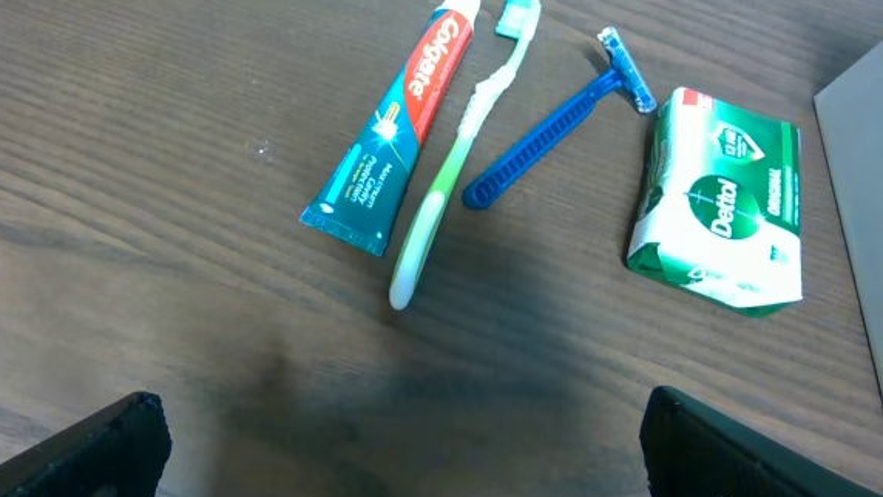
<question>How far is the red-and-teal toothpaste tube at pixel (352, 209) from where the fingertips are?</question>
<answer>11.0 cm.</answer>
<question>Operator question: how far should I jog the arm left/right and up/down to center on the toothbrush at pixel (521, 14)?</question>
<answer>Right by 6.6 cm, then up by 6.3 cm.</answer>
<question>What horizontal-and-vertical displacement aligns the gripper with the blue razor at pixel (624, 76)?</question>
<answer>Right by 11.1 cm, then up by 3.7 cm.</answer>
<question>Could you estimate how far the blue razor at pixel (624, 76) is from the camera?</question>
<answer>23.7 cm.</answer>
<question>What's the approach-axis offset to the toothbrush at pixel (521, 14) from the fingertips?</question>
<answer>21.1 cm.</answer>
